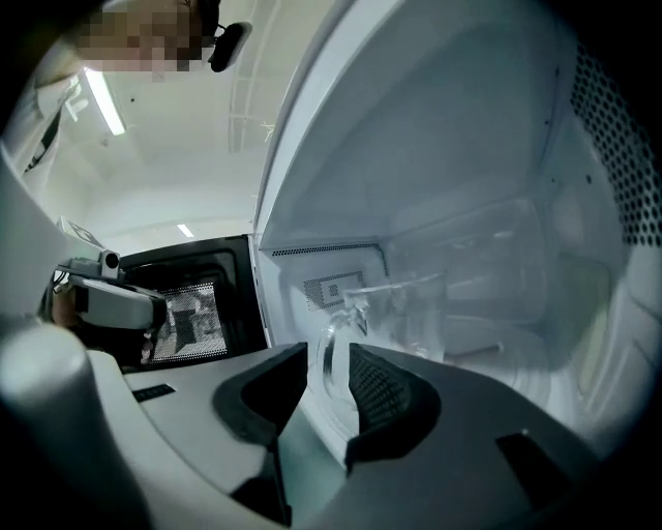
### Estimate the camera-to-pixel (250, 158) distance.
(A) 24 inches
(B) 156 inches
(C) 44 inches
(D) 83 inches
D

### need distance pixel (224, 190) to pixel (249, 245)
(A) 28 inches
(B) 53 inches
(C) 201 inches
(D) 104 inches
D

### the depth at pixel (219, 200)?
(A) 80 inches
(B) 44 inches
A

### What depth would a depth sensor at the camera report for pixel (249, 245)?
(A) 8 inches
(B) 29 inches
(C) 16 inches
A

